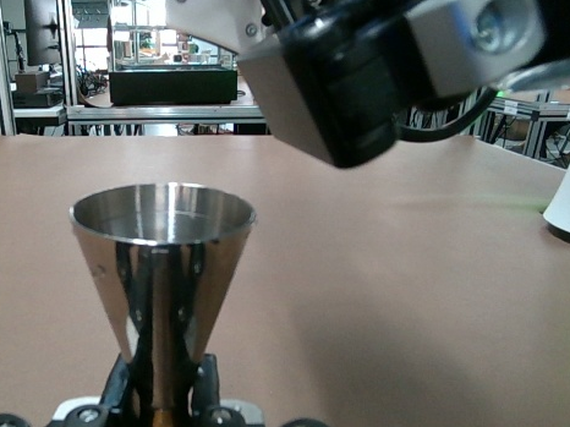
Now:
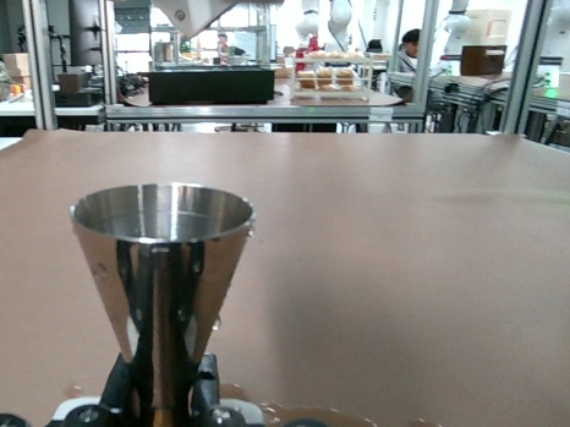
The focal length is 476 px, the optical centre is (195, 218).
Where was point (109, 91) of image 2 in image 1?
[69, 91]
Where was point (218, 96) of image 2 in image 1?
[181, 96]
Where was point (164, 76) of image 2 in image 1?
[126, 76]
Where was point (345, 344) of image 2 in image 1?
[325, 368]
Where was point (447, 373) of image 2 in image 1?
[426, 396]
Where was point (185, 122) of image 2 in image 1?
[147, 123]
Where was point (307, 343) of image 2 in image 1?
[288, 369]
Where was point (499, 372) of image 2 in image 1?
[475, 392]
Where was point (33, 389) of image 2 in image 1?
out of view
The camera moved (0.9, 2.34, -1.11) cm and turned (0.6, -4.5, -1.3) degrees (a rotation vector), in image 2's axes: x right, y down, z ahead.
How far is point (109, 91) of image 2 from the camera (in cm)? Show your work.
In image 1: (69, 91)
Lens distortion: small
With the camera's turn undone = (69, 91) rotated by (-0.6, 4.5, 1.3) degrees = (111, 96)
Parallax in y = 96 - 91 = 5 px, too small to triangulate
Depth by eye ~ 182.1 cm
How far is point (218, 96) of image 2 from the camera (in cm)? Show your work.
In image 1: (181, 96)
Lens distortion: small
With the camera's turn undone = (181, 96) rotated by (-0.6, 4.5, 1.3) degrees = (221, 101)
Parallax in y = 101 - 96 = 5 px, too small to triangulate
Depth by eye ~ 179.2 cm
